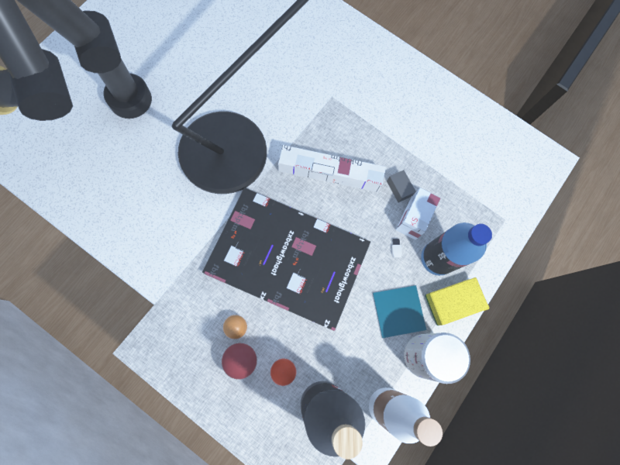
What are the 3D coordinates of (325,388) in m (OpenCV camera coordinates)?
(0.021, 0.219, 0.634)

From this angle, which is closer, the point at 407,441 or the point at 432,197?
the point at 407,441

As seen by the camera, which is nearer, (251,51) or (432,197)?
(251,51)

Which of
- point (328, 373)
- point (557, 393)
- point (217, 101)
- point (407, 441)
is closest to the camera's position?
point (407, 441)

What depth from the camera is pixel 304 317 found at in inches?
30.22

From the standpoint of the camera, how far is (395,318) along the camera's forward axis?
787 millimetres

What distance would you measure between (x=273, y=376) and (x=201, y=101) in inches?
17.15

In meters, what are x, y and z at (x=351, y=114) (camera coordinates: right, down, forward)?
(0.081, -0.231, 0.882)

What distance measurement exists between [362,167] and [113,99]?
1.540ft

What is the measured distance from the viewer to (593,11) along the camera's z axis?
158.5 centimetres

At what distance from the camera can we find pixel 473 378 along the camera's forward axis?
1.378 meters

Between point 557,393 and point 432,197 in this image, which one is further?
point 557,393

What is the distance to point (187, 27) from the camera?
90.9 cm

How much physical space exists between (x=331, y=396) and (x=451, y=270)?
313 mm

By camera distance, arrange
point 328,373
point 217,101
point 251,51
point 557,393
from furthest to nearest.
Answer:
point 557,393 > point 217,101 > point 328,373 > point 251,51

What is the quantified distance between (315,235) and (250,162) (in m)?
0.180

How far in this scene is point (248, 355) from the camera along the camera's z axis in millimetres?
714

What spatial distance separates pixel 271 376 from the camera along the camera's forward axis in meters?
0.728

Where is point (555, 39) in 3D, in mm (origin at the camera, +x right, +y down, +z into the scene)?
(919, -725, 1694)

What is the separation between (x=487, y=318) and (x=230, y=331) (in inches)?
38.70

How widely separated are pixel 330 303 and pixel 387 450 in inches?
10.02

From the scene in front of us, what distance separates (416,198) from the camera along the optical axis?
2.567 ft

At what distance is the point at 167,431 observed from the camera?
1.289 metres
